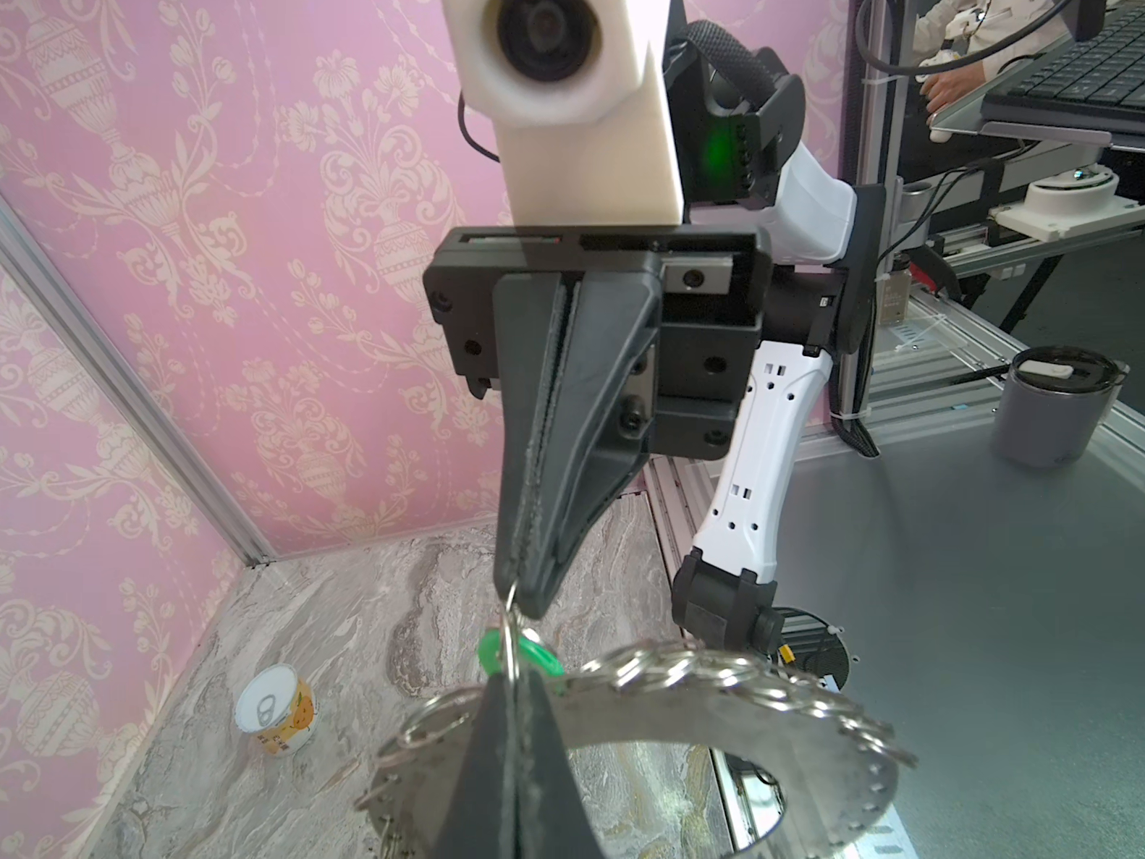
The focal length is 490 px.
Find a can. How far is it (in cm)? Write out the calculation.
Pixel: (273, 712)
Endpoints: (248, 685), (309, 733)
Size in pixels = sqrt((309 - 248)**2 + (733 - 685)**2) = 78 px
Physical size ~ 9.2 cm
Depth = focal length * physical size / size in pixels = 490 * 9.2 / 78 = 57.8 cm
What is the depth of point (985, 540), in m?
0.535
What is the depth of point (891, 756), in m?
0.101
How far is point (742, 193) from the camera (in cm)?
22.2
